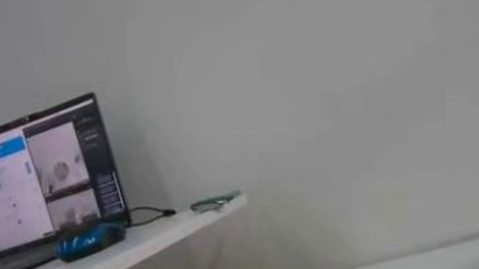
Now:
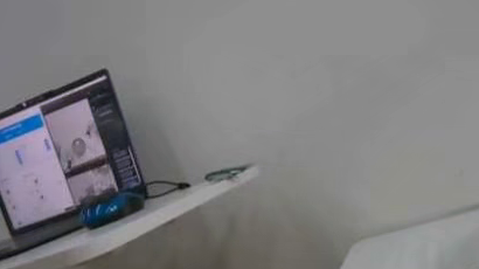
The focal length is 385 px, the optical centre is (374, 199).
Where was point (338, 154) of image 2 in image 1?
[328, 183]
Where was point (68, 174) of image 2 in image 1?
[48, 199]
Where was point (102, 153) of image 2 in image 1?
[85, 178]
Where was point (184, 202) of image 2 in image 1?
[166, 236]
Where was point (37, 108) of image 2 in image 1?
[20, 130]
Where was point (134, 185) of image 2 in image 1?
[118, 211]
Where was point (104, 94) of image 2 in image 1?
[90, 117]
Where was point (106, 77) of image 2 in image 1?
[93, 101]
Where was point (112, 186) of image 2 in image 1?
[94, 212]
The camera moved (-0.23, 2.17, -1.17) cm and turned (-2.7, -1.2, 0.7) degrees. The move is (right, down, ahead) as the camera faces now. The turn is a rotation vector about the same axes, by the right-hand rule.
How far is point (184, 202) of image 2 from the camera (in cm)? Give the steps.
Same point in image 1: (166, 236)
Lens distortion: small
Without the rotation = (166, 236) rotated by (2.7, 1.2, -0.7) degrees = (177, 220)
Parallax in y = 220 − 202 = 18 px
Pixels from centre = 220 − 199 = 21 px
Depth = (focal length × move down − pixels from centre × move ahead) / parallax = (385 × 2.17 − 21 × (-1.17)) / 18 = (835.45 − (-24.57)) / 18 = 860.02 / 18 = 47.8 cm
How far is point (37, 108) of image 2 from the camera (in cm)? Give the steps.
Same point in image 1: (20, 130)
Lens distortion: small
Without the rotation = (20, 130) rotated by (2.7, 1.2, -0.7) degrees = (31, 117)
Parallax in y = 117 − 108 = 9 px, too small to triangulate
Depth ≈ 77.0 cm
